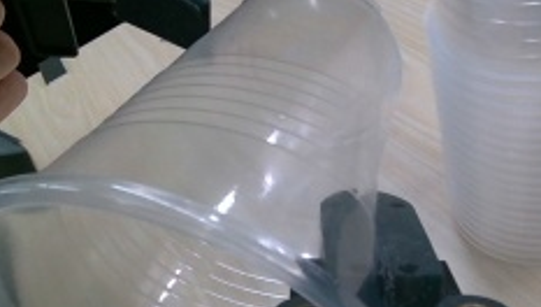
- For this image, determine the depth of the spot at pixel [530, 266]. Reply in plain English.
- The distance between the lens and the spot at pixel [530, 266] is 18.9 centimeters.
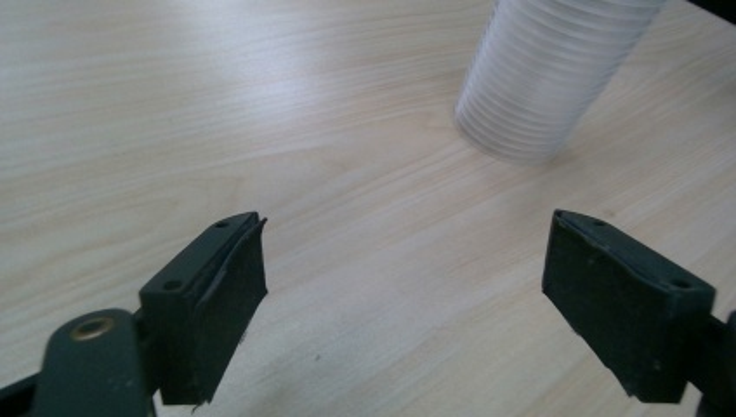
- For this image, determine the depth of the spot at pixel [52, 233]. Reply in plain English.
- The distance between the lens and the spot at pixel [52, 233] is 15.3 centimeters.
